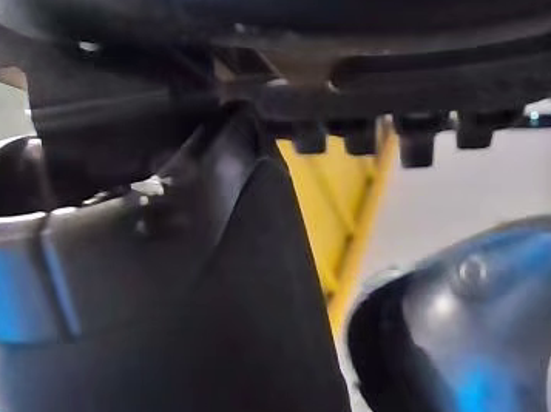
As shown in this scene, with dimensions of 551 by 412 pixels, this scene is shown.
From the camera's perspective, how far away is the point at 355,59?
2.59 inches

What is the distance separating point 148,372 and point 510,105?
0.070 m

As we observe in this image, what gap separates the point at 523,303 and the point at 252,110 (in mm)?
59

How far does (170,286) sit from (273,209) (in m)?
0.020

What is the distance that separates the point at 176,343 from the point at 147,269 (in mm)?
12

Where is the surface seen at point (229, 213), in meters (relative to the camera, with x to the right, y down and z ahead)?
(-0.006, 0.001, 0.066)

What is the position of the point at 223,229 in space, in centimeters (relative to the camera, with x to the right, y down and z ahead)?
(-0.7, 0.3, 6.6)

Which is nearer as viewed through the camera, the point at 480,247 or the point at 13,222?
the point at 13,222

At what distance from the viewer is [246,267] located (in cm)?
7.0

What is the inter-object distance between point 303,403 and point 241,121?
0.158 feet

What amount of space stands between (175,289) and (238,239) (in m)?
0.011

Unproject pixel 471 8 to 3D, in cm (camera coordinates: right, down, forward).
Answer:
(2.3, -2.4, 5.2)

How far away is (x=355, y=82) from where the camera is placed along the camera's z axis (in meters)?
0.072

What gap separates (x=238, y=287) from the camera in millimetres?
69

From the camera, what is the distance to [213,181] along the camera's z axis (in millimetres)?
64

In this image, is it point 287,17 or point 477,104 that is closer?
point 287,17

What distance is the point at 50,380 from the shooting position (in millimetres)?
68

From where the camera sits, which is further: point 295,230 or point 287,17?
point 295,230

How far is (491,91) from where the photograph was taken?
0.072 metres

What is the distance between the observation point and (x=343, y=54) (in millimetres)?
61

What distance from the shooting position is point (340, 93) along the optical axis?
2.99 inches
